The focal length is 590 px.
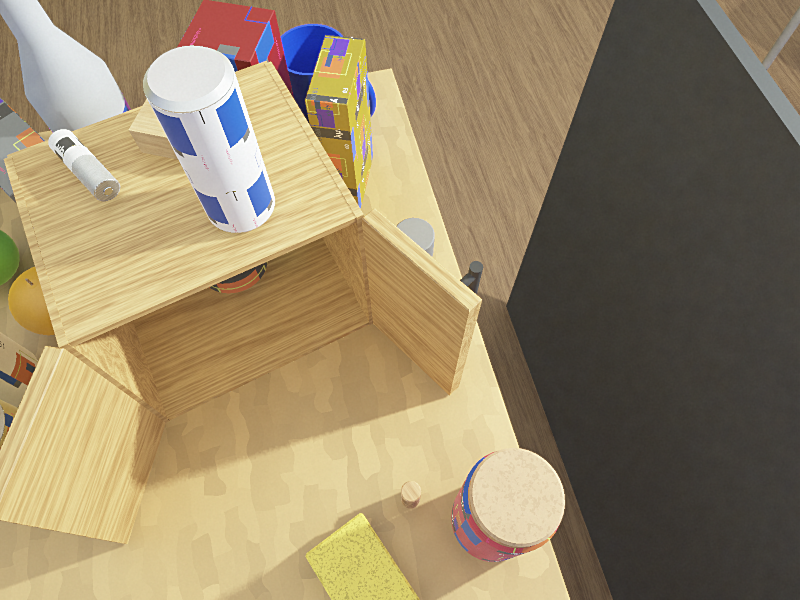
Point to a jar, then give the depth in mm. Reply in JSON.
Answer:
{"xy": [507, 505], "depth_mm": 418}

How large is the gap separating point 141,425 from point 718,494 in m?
0.762

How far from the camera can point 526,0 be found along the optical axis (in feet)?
7.425

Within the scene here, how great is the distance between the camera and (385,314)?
1.915ft

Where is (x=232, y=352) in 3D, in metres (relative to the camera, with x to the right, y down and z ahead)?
(-0.176, 0.055, 0.623)

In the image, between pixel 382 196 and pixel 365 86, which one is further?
pixel 382 196

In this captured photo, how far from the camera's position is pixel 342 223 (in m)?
0.459

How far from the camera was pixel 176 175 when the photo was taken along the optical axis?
0.480 m

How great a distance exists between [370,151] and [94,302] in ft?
1.275

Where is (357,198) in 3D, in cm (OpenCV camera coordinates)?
(-4.8, -11.6, 67.8)

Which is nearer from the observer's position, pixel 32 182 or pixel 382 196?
pixel 32 182

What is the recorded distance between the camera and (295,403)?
0.604 m

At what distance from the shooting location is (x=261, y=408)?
0.602 m

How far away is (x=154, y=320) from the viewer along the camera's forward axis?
2.098ft

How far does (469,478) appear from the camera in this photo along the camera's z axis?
0.444 m

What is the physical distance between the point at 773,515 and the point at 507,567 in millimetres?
411

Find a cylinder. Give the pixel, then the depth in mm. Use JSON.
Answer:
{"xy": [410, 494], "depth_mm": 521}

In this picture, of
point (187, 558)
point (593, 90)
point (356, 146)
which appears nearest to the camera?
point (187, 558)

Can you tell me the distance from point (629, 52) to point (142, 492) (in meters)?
0.803
